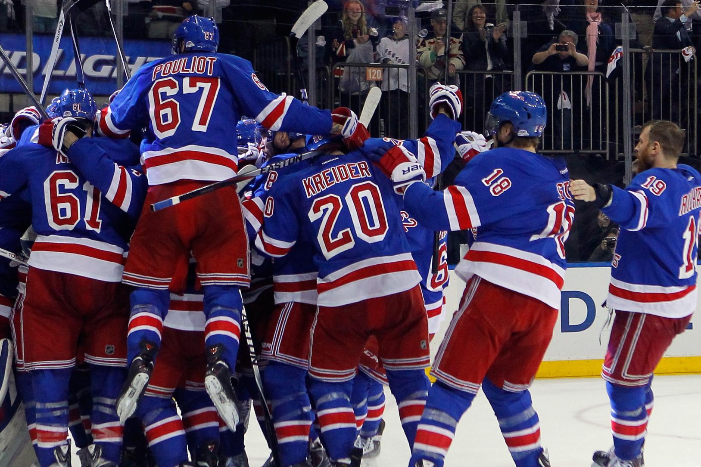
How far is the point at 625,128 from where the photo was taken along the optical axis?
1669 cm

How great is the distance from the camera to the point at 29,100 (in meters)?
13.6

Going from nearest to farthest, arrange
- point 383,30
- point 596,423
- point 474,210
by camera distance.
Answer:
point 474,210 → point 596,423 → point 383,30

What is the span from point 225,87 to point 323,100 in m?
5.85

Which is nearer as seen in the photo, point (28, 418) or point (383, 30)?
point (28, 418)

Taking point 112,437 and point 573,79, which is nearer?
point 112,437

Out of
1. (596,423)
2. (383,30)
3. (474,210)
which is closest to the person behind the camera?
(474,210)

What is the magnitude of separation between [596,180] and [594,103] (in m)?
0.48

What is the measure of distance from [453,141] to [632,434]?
124cm

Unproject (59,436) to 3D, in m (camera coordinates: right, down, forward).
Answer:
(-0.99, 0.69, 9.24)

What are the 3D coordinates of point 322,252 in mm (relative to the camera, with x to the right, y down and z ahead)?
(-95, 64, 9106)

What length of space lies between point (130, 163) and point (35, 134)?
1.18ft

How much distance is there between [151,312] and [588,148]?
25.8 feet

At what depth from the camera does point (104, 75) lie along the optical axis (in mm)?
14127

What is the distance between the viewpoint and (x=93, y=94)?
14.0 m

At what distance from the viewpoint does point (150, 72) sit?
31.4ft

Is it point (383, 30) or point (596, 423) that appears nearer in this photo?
point (596, 423)

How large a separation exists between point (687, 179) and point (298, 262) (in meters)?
1.45

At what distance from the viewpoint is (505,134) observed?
29.6ft

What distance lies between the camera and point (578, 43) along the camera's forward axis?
54.2ft

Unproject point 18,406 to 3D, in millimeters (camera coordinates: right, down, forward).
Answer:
(-1202, 629, 9799)

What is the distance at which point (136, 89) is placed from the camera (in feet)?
31.4

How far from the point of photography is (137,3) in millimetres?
14375
